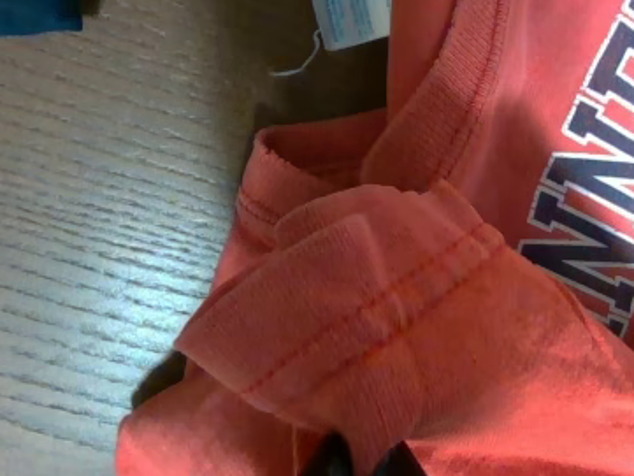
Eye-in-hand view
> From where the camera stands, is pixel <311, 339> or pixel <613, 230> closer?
pixel <311, 339>
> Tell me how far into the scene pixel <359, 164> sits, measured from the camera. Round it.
15 centimetres
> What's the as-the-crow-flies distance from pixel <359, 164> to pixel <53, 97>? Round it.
8 centimetres
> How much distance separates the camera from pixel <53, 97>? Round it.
15 centimetres
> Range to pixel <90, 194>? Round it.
16 centimetres
